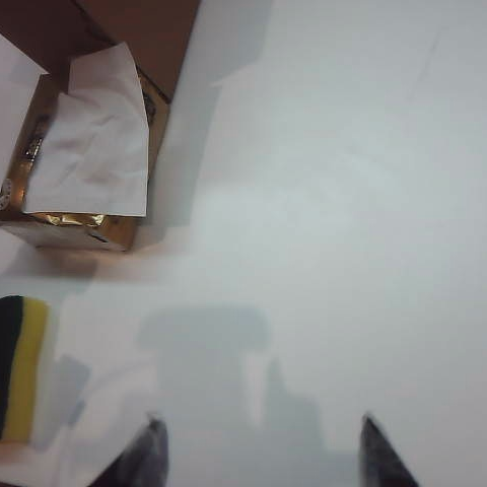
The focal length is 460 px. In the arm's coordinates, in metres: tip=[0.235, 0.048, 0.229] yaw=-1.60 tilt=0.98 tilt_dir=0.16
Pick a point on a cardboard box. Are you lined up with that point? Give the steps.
Cardboard box: at (54, 30)
Where the gripper would land if lowered straight down: (388, 434)
Gap right in the picture: about -0.218 m
Gap up in the picture: about 0.270 m
Picture right, in the arm's axes = (cos(yaw), sin(yaw)) = (cos(-1.60), sin(-1.60)) = (-0.029, -1.000)
Picture up, in the arm's axes = (-sin(yaw), cos(yaw)) = (1.000, -0.029)
Move = gap right * picture right + gap up * picture up = -0.218 * (-0.029, -1.000) + 0.270 * (1.000, -0.029) = (0.276, 0.210) m
Target = tip + move = (0.235, 0.048) + (0.276, 0.210) = (0.511, 0.258) m
Distance to move = sqrt(0.276^2 + 0.210^2) = 0.347 m
Lined up (within 0.02 m)? 0.347 >= 0.02, so no
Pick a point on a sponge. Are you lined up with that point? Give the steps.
Sponge: at (13, 320)
Where the gripper would land if lowered straight down: (388, 434)
Gap right in the picture: about -0.270 m
Gap up in the picture: about 0.074 m
Picture right, in the arm's axes = (cos(yaw), sin(yaw)) = (cos(-1.60), sin(-1.60)) = (-0.029, -1.000)
Picture up, in the arm's axes = (-sin(yaw), cos(yaw)) = (1.000, -0.029)
Move = gap right * picture right + gap up * picture up = -0.270 * (-0.029, -1.000) + 0.074 * (1.000, -0.029) = (0.082, 0.268) m
Target = tip + move = (0.235, 0.048) + (0.082, 0.268) = (0.317, 0.316) m
Distance to move = sqrt(0.082^2 + 0.268^2) = 0.280 m
Lined up (within 0.02 m)? 0.280 >= 0.02, so no
